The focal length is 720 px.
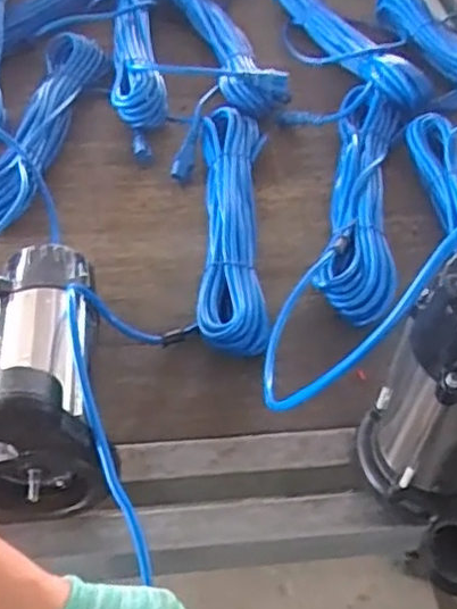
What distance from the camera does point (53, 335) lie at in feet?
2.01

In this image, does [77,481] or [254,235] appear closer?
[77,481]

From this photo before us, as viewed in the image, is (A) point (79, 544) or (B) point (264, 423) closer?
(A) point (79, 544)

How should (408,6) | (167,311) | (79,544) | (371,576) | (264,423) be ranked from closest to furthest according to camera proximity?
(79,544) → (264,423) → (167,311) → (408,6) → (371,576)

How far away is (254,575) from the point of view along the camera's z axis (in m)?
1.28

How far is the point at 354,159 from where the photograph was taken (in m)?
0.83

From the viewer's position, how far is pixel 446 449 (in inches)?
21.87

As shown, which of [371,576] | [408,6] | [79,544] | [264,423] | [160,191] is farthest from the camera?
[371,576]

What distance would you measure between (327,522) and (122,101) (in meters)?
0.54

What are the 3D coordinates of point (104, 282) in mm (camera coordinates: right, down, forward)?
(-131, -23, 746)

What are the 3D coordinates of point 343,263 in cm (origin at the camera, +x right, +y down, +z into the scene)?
(11.5, -4.1, 71.6)

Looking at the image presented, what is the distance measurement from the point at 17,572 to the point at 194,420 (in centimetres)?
27.2

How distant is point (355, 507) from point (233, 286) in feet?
0.76

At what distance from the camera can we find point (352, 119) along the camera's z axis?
0.86m

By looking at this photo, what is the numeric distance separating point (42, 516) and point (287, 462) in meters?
0.21

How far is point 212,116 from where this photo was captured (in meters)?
0.87

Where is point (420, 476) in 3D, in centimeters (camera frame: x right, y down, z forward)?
(14.9, 13.4, 56.3)

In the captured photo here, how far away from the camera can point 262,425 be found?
0.65m

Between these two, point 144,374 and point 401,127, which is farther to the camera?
point 401,127

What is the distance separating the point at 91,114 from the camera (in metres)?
0.93

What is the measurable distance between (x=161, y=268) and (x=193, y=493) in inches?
9.70

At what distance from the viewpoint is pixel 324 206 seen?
819mm

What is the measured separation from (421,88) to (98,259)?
1.496ft
